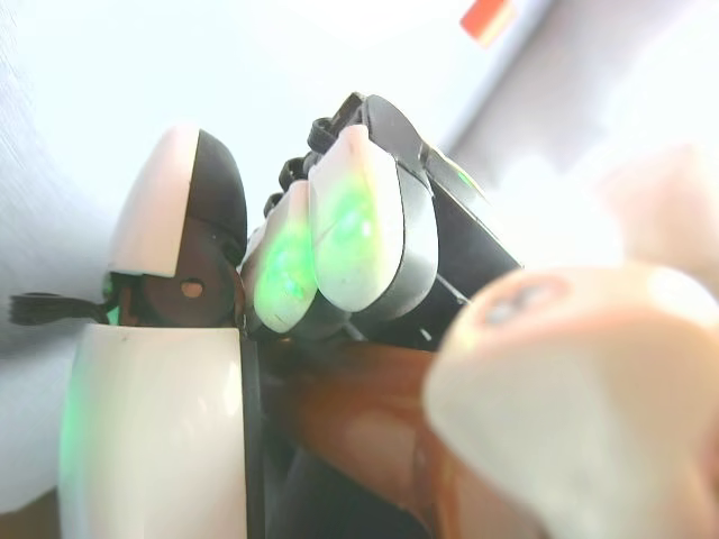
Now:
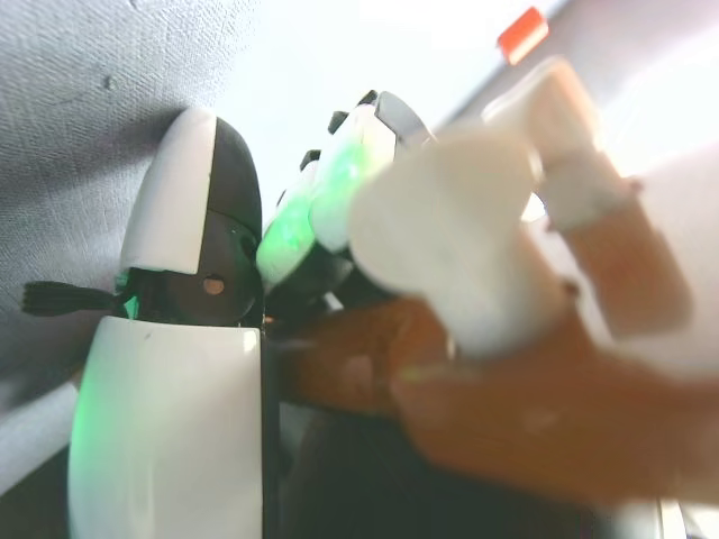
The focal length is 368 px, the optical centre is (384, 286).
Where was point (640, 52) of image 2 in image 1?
[648, 19]
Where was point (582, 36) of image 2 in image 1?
[581, 17]
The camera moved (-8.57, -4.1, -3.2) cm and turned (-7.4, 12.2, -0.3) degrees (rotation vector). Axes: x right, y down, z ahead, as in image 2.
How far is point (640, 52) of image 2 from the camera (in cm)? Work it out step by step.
In image 1: (648, 19)
Lens distortion: small
Corrected for the turn = (648, 19) rotated by (7.4, -12.2, 0.3) degrees = (565, -20)
Disparity in x = 565 - 640 = -75 px
Pixels from centre = 565 - 384 = 181 px
Depth = (focal length * move right - pixels from centre * move ahead) / disparity = (368 * (-8.57) - 181 * (-3.2)) / (-75) = (-3153.76 - (-579.2)) / (-75) = -2574.56 / (-75) = 34.3 cm
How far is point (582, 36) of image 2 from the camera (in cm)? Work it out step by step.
In image 1: (581, 17)
Lens distortion: small
Corrected for the turn = (581, 17) rotated by (7.4, -12.2, 0.3) degrees = (506, -33)
Disparity in x = 506 - 582 = -76 px
Pixels from centre = 506 - 384 = 122 px
Depth = (focal length * move right - pixels from centre * move ahead) / disparity = (368 * (-8.57) - 122 * (-3.2)) / (-76) = (-3153.76 - (-390.4)) / (-76) = -2763.36 / (-76) = 36.4 cm
